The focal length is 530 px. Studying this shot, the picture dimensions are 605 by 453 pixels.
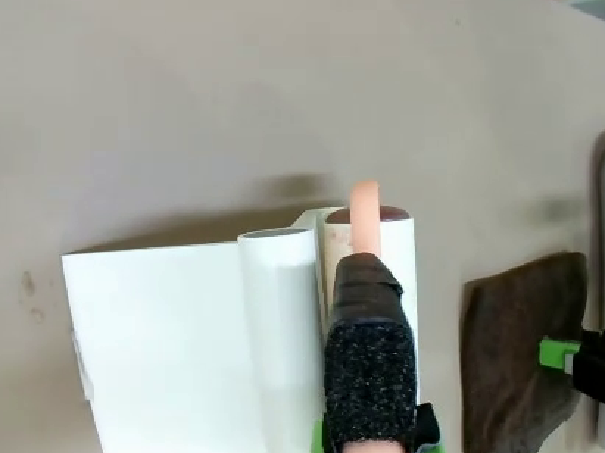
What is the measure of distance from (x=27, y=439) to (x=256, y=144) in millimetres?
177

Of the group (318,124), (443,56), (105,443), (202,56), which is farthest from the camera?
(443,56)

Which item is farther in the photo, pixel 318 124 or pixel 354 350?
pixel 318 124

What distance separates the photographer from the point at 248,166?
0.26 m

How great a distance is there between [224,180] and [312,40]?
0.303 feet

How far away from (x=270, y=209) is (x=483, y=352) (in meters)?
0.20

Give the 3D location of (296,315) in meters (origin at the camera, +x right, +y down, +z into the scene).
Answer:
(-0.002, 0.029, 0.174)

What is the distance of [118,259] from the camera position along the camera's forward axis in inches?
8.06

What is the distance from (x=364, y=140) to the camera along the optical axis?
301mm

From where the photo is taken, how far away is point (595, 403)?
0.49 metres

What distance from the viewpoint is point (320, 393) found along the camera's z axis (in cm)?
17.9

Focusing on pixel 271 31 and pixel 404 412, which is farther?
pixel 271 31

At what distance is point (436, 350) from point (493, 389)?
0.07 metres

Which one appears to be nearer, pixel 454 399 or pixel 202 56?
pixel 202 56

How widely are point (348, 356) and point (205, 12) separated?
200 millimetres

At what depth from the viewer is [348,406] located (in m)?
0.10

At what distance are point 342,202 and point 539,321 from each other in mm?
217

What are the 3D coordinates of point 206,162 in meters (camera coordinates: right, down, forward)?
(-0.045, -0.031, 0.249)

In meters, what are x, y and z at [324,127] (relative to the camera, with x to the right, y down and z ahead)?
(0.012, -0.054, 0.285)

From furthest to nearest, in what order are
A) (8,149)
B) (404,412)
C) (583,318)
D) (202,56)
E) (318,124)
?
(583,318), (318,124), (202,56), (8,149), (404,412)

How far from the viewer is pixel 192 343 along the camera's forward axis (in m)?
0.20

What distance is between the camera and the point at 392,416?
0.339 feet

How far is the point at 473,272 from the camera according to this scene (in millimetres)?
358
